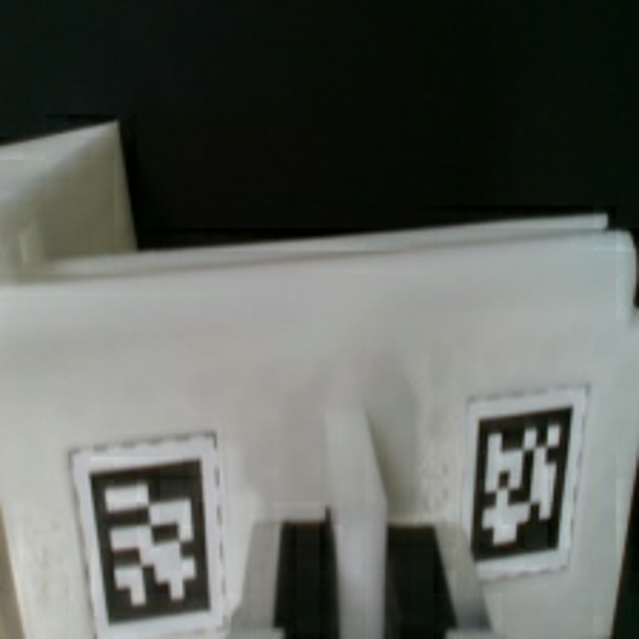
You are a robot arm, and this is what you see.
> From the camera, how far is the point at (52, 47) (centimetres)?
12.1 centimetres
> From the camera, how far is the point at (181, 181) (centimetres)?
13.1 centimetres
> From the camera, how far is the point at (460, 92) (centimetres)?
13.2 centimetres
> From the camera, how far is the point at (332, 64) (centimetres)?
12.8 centimetres
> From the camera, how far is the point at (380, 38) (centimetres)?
12.8 centimetres
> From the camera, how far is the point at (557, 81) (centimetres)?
13.4 centimetres
